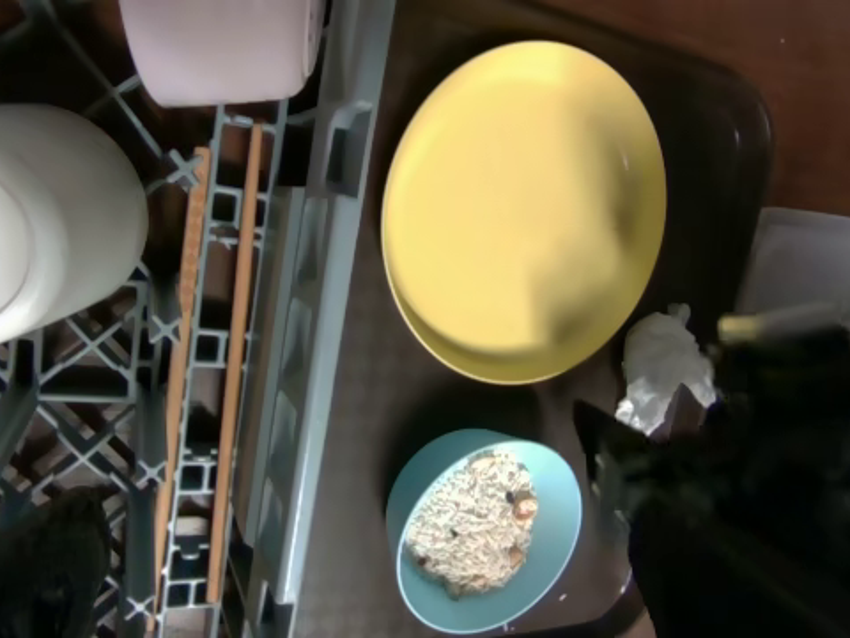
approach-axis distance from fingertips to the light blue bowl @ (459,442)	19cm
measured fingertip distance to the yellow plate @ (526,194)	27cm
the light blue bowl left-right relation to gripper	right
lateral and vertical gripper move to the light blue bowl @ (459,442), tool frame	right: 5cm, down: 14cm
